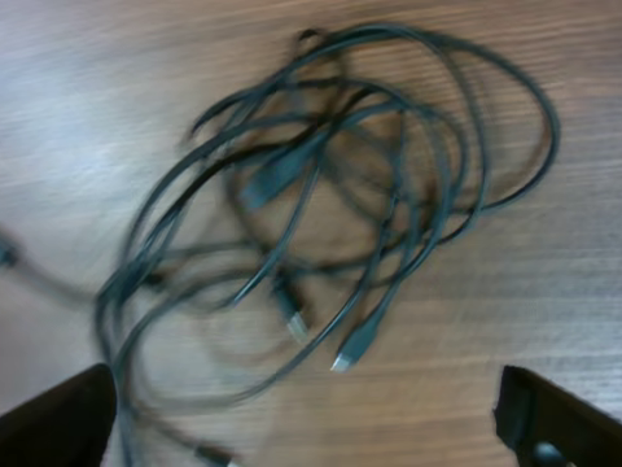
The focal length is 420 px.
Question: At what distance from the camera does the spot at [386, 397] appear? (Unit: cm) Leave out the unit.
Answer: 22.5

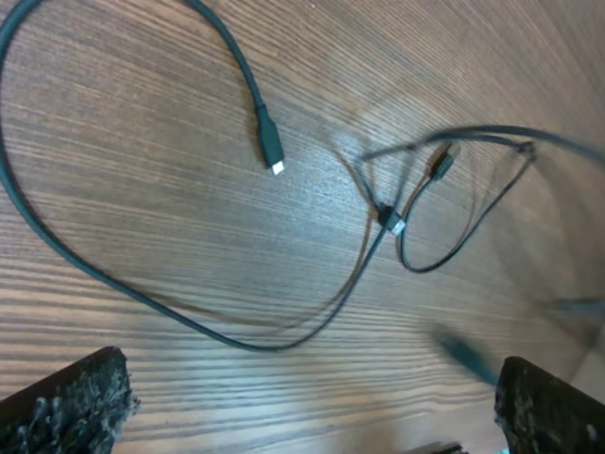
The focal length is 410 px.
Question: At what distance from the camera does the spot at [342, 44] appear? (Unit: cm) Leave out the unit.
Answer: 23.6

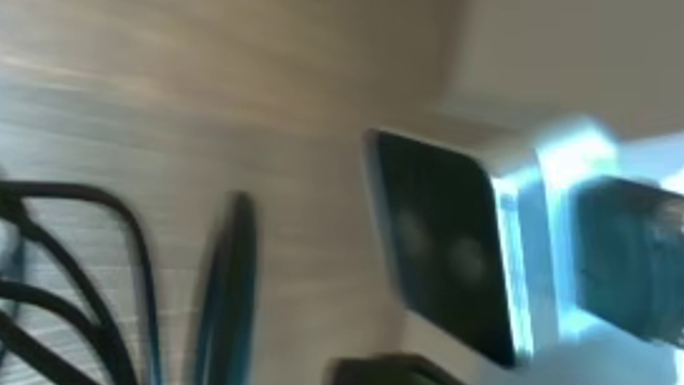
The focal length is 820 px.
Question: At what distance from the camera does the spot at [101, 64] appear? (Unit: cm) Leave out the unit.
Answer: 39.6

